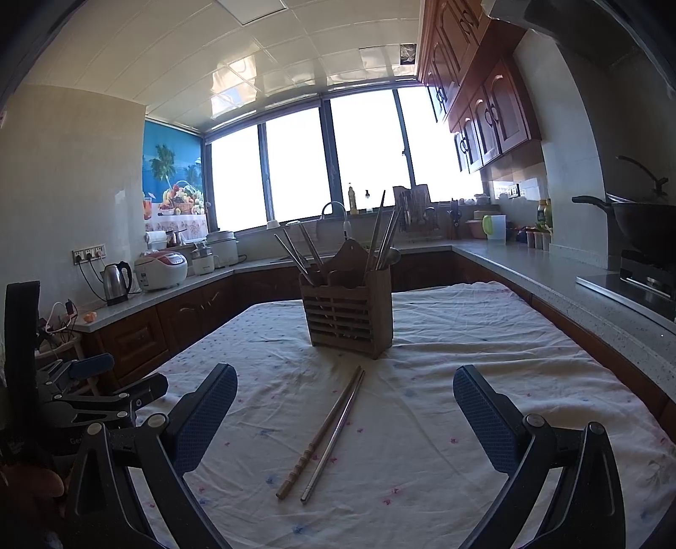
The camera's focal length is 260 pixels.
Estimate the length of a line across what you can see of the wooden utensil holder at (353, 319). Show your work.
Real size ≈ 15.4 cm
Edges: (306, 319), (392, 312)
Size in the image = √((392 - 306)² + (319 - 312)²) = 86 px
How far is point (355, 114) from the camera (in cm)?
195.8
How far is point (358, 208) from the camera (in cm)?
204.7
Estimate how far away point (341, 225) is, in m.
2.010
